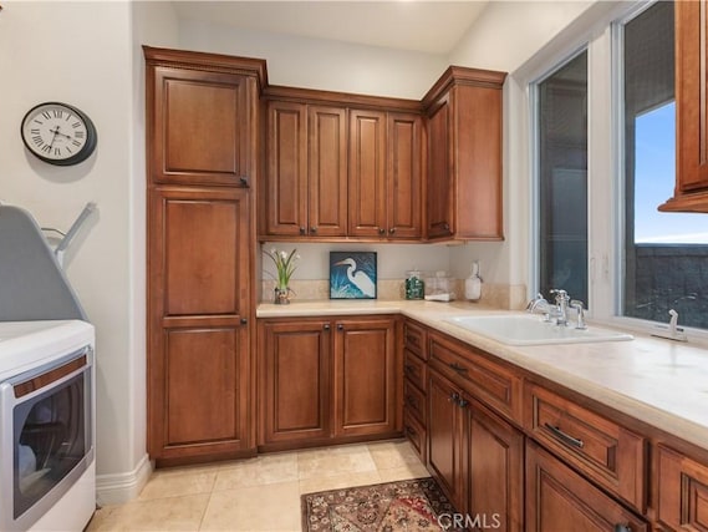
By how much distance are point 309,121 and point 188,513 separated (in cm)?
246

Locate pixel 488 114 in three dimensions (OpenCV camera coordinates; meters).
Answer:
(0.88, -0.99, 2.40)

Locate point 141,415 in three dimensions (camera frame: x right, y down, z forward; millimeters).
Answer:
(-1177, 830, 2131)

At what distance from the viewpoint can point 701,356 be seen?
1149mm

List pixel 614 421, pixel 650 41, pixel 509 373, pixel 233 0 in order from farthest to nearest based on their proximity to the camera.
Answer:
pixel 233 0, pixel 650 41, pixel 509 373, pixel 614 421

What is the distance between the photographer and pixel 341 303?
9.16 ft

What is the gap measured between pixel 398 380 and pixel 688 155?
6.44ft

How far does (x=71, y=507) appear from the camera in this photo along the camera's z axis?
1.57m

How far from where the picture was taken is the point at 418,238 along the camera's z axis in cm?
289

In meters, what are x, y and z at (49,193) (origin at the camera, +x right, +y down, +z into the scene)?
(-1.51, -0.36, 1.93)

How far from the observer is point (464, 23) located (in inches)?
109

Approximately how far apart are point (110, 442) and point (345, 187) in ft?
6.81

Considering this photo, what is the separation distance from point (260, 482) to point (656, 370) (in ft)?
6.51

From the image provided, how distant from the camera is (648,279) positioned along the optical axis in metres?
1.60

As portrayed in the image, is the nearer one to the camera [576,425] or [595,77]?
[576,425]

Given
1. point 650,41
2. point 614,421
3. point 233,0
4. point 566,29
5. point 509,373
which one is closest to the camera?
point 614,421

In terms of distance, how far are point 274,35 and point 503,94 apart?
1.86m

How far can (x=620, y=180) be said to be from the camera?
1.72m

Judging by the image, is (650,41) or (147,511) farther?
(147,511)

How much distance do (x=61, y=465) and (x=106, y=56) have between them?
190 centimetres

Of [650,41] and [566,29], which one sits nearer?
[650,41]

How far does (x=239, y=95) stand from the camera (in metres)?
2.28

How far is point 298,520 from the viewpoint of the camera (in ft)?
5.91
